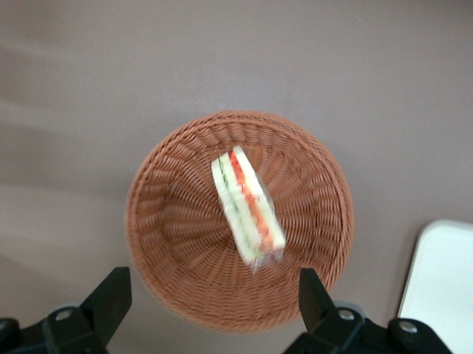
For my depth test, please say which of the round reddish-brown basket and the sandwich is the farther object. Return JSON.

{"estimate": "round reddish-brown basket"}

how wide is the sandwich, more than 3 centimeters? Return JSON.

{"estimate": true}

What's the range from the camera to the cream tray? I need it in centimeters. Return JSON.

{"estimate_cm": 43.1}

